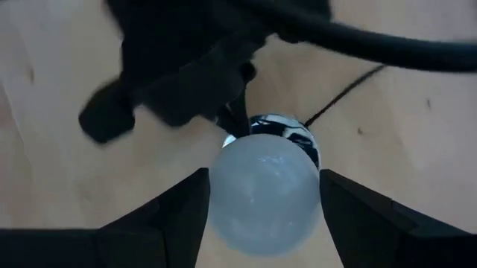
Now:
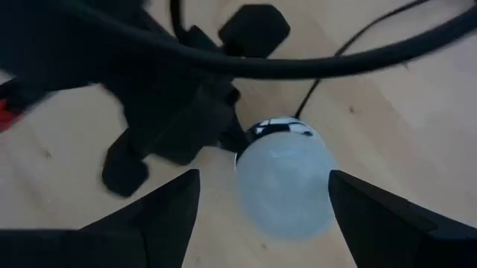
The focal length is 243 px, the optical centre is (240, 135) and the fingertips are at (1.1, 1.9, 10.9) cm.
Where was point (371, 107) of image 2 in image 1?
[381, 135]
